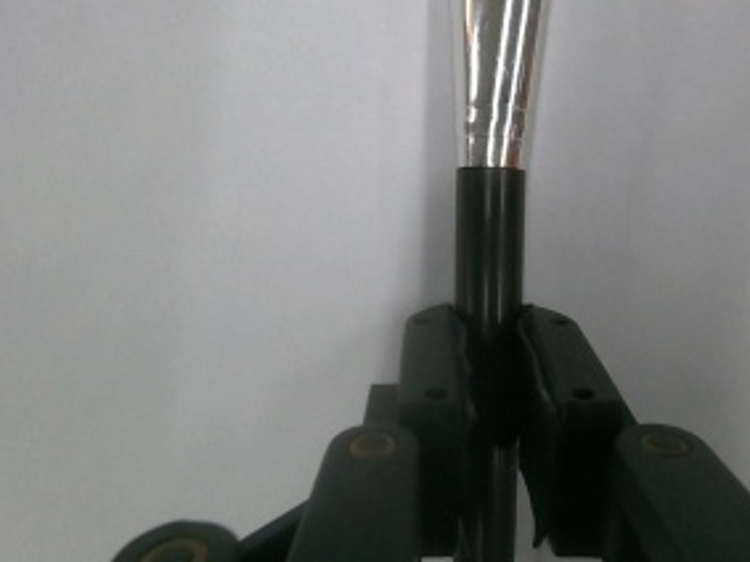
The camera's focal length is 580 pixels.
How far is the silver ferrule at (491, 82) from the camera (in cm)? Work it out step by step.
Real span ≈ 1.1 cm
Edges: (459, 82), (534, 84)
Apparent span = sqrt((534 - 459)^2 + (84 - 82)^2) = 75 px
Depth = focal length * real span / apparent span = 580 * 1.1 / 75 = 8.5 cm
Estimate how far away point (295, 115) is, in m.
0.100
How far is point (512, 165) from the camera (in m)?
0.088
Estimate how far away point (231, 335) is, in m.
0.105
